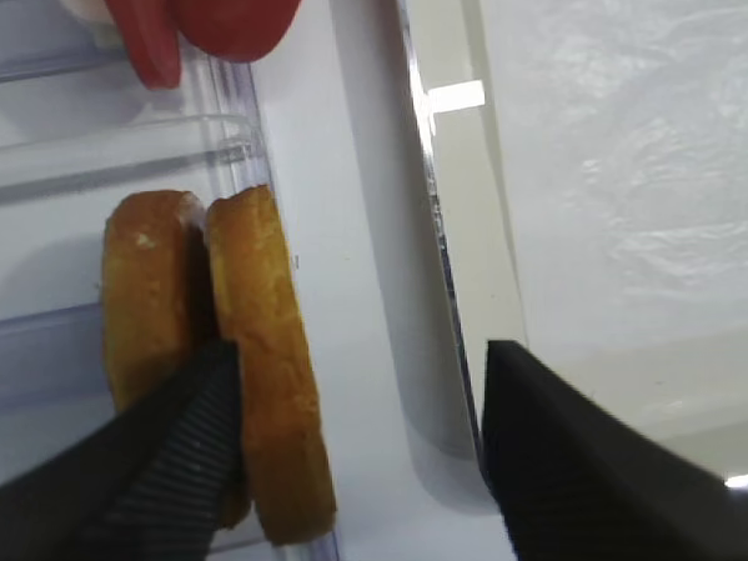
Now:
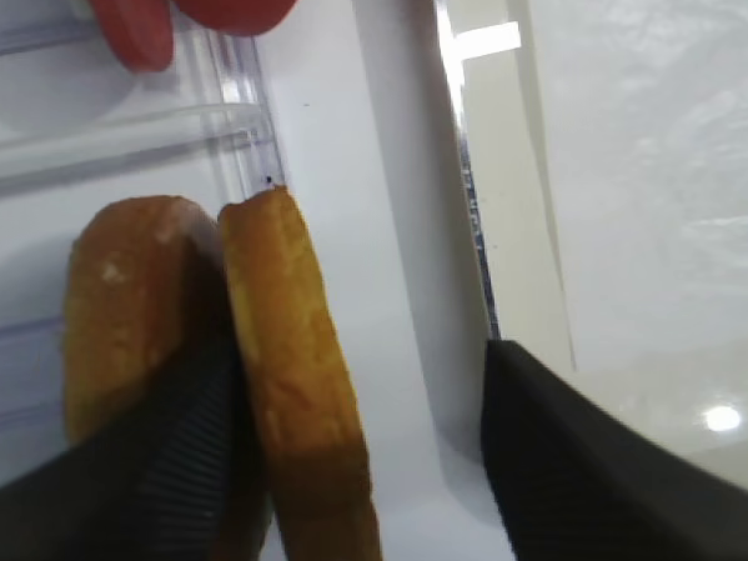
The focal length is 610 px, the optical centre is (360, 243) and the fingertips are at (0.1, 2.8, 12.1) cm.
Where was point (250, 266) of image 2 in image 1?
[228, 243]
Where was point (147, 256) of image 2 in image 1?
[171, 229]
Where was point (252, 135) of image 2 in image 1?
[246, 149]
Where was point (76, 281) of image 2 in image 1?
[114, 247]
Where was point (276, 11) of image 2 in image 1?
[270, 40]
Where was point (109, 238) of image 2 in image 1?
[138, 215]
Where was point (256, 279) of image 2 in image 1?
[233, 252]
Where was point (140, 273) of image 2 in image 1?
[166, 240]
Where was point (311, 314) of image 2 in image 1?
[275, 279]
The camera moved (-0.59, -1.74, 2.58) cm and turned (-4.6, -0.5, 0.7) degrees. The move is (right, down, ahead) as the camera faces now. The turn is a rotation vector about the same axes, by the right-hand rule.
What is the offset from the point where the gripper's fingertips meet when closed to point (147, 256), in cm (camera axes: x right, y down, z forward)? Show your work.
Match in image 1: (171, 229)
Lens distortion: small
Without the rotation = (171, 229) rotated by (4.6, 0.5, -0.7) degrees = (175, 182)
Disparity in y = 182 - 256 = -74 px
Pixels from centre = 182 - 243 = -61 px
Depth = (focal length · move down - pixels from centre · move ahead) / disparity = (610 · (-1.74) - (-61) · 2.58) / (-74) = (-1061.4 - (-157.38)) / (-74) = -904.02 / (-74) = 12.2 cm
Right of the camera = (x - centre x) · depth / focal length = (147 - 360) · 12.2 / 610 = -4.3 cm
Down from the camera = (y - centre y) · depth / focal length = (256 - 243) · 12.2 / 610 = 0.3 cm
From the fingertips = (right, down, depth) - fingertips = (-4.3, 0.3, 12.2) - (0.1, 2.8, 12.1) = (-4.4, -2.5, 0.1) cm
Between the fingers? no
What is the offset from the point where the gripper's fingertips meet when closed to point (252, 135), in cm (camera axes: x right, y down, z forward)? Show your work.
Match in image 1: (246, 149)
Lens distortion: small
Without the rotation = (246, 149) rotated by (4.6, 0.5, -0.7) degrees = (248, 100)
Disparity in y = 100 - 135 = -35 px
Pixels from centre = 100 - 243 = -143 px
Depth = (focal length · move down - pixels from centre · move ahead) / disparity = (610 · (-1.74) - (-143) · 2.58) / (-35) = (-1061.4 - (-368.94)) / (-35) = -692.46 / (-35) = 19.8 cm
Right of the camera = (x - centre x) · depth / focal length = (252 - 360) · 19.8 / 610 = -3.5 cm
Down from the camera = (y - centre y) · depth / focal length = (135 - 243) · 19.8 / 610 = -3.5 cm
From the fingertips = (right, down, depth) - fingertips = (-3.5, -3.5, 19.8) - (0.1, 2.8, 12.1) = (-3.6, -6.3, 7.7) cm
Between the fingers? no
